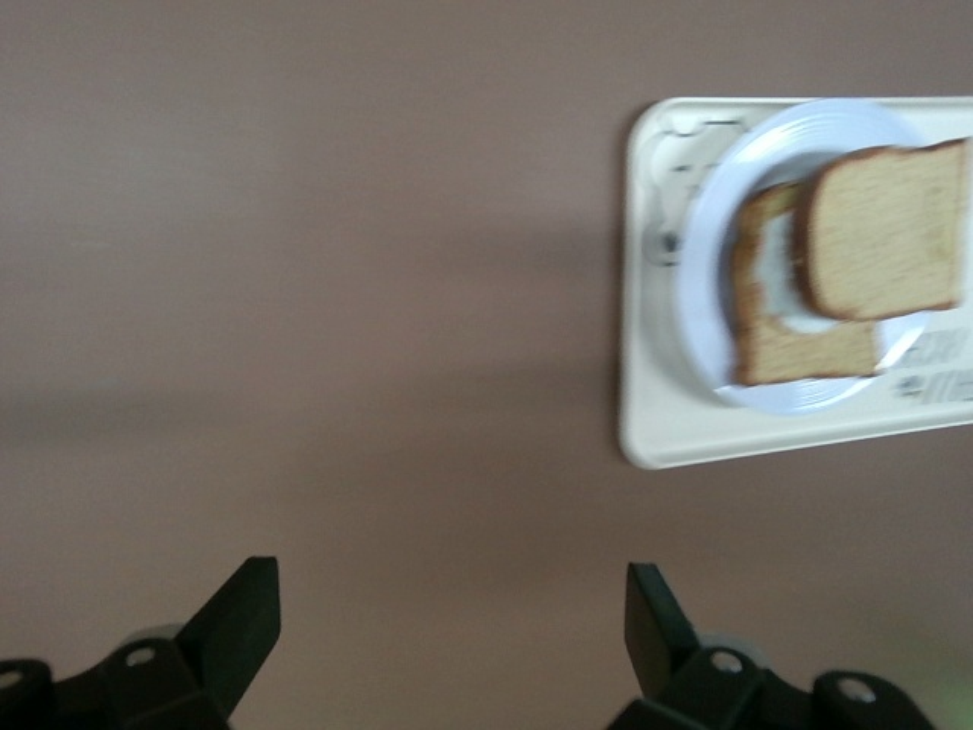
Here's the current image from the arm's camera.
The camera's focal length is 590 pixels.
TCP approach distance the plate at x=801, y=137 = 27.4 centimeters
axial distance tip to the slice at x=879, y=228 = 23.1 centimeters
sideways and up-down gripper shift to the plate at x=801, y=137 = 23.2 centimeters right and 20.7 centimeters up
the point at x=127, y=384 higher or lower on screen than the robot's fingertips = Higher
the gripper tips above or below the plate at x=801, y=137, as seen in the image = Below
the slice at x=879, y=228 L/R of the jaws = Right
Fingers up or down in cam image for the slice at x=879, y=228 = Up
